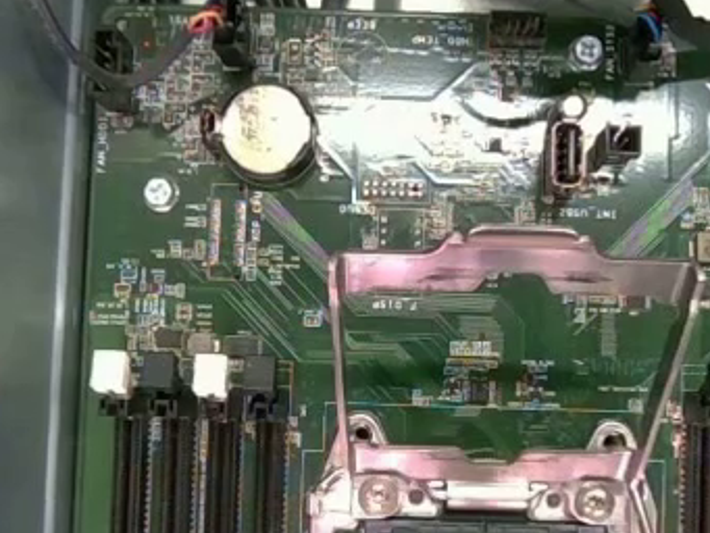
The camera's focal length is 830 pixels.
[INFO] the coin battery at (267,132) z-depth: 18.6 cm.
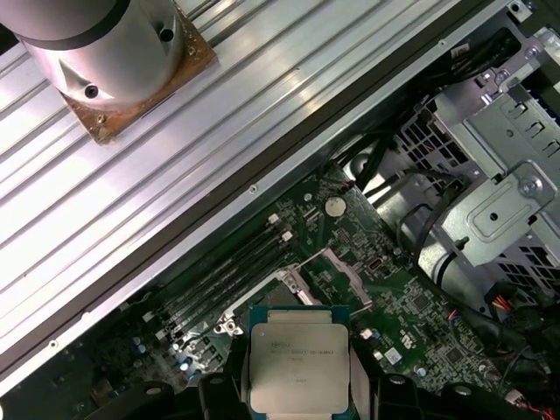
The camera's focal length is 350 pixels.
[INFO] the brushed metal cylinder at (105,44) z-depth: 28.4 cm.
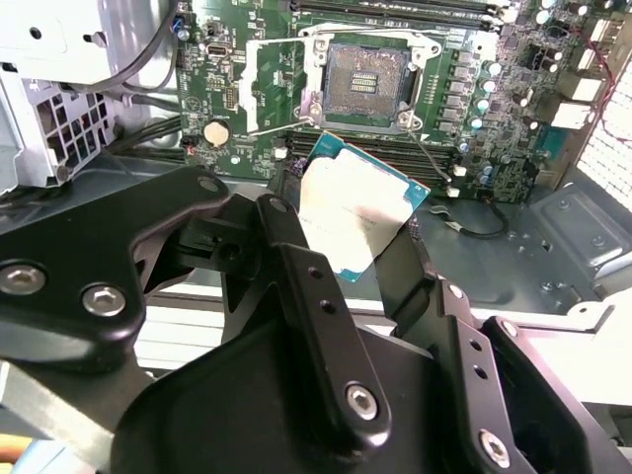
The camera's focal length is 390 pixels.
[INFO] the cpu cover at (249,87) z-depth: 30.0 cm.
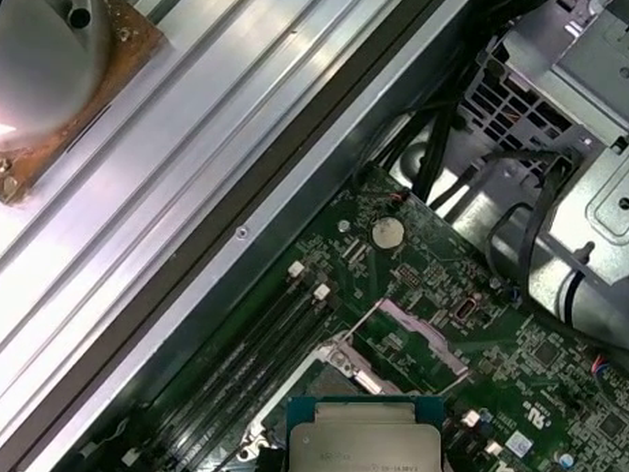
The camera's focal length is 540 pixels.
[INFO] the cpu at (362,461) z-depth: 14.3 cm.
